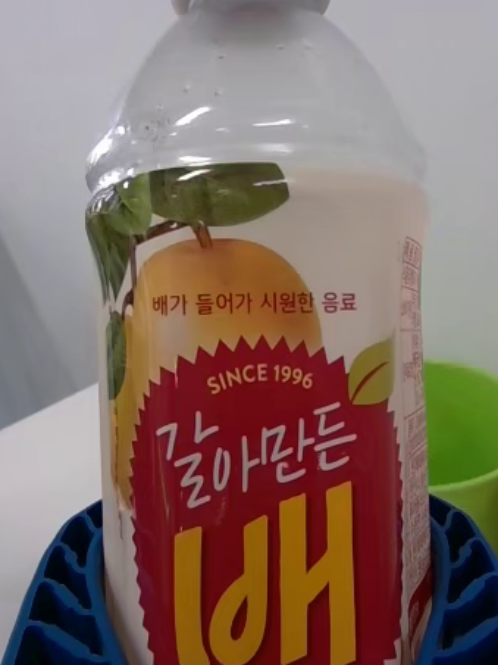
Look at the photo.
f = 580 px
the spot at (432, 62) distance to camera: 0.456 m
estimated depth of the spot at (489, 496): 0.349 m
measured depth of the spot at (201, 633): 0.084 m
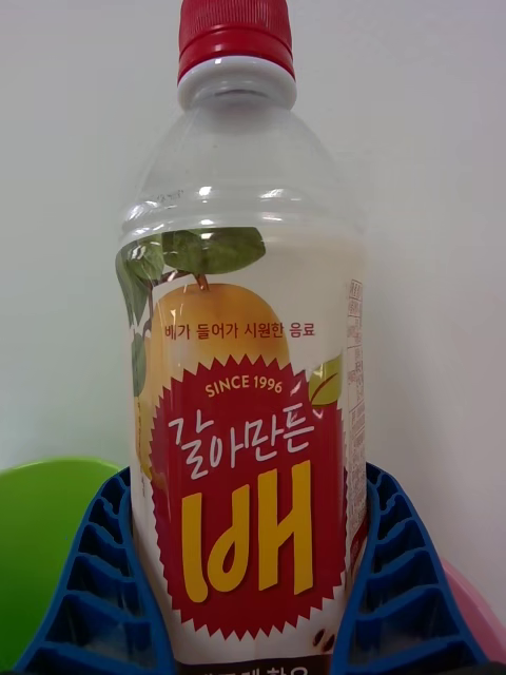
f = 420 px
the spot at (38, 380) distance to camera: 0.375 m
estimated depth of the spot at (370, 411): 0.288 m
measured depth of the spot at (69, 458): 0.300 m
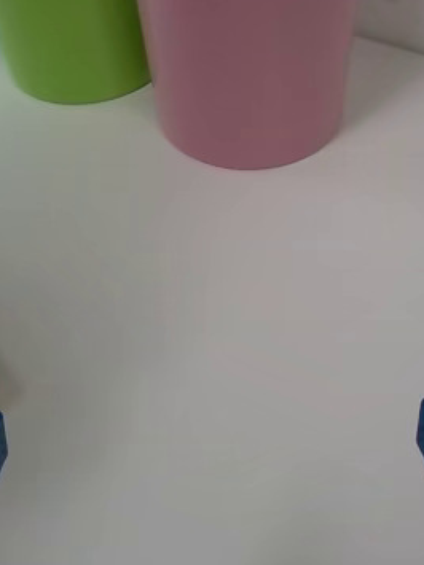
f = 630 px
the spot at (263, 473) distance to camera: 0.331 m
estimated depth of the spot at (252, 500): 0.324 m
measured depth of the spot at (263, 124): 0.433 m
